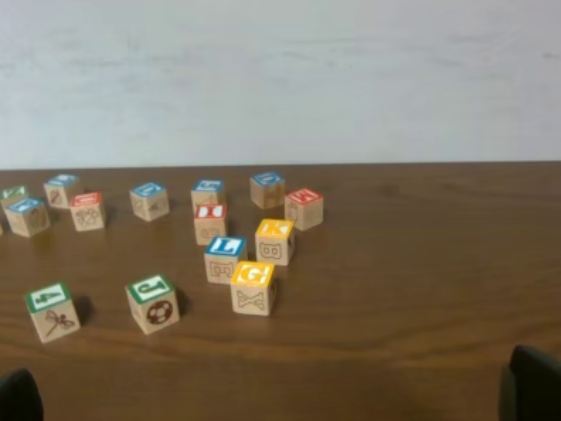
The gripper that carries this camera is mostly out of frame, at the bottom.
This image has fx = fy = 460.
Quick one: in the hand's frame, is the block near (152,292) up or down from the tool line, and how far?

down 11.6 cm

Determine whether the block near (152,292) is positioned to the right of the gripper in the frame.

no

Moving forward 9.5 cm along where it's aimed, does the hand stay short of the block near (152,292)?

yes

